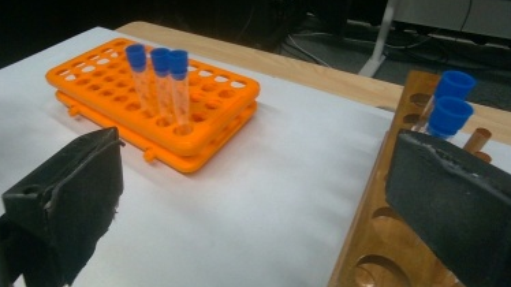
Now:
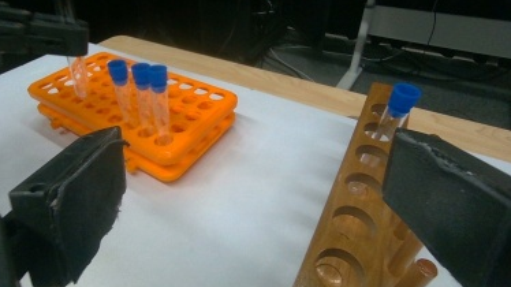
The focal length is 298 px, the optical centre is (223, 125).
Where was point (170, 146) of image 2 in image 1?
[189, 136]
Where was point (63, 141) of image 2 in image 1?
[80, 128]
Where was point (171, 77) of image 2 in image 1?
[190, 63]
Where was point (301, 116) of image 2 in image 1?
[326, 106]
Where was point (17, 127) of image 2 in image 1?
[35, 114]
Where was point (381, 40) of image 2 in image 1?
[408, 26]
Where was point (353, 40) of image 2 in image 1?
[376, 26]
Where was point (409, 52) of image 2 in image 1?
[436, 39]
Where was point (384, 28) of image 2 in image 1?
[411, 13]
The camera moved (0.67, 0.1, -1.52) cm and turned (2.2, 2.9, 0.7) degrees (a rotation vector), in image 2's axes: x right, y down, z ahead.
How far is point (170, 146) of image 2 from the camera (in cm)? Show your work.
In image 1: (189, 136)
Lens distortion: small
With the camera's turn undone = (189, 136) rotated by (-2.2, -2.9, -0.7) degrees = (174, 148)
Parallax in x = 174 - 170 = 4 px, too small to triangulate
Estimated depth ≈ 27.2 cm
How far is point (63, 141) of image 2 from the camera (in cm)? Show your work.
In image 1: (80, 128)
Lens distortion: small
With the camera's turn undone = (80, 128) rotated by (-2.2, -2.9, -0.7) degrees = (61, 142)
Parallax in x = 61 - 63 = -2 px, too small to triangulate
Estimated depth ≈ 35.9 cm
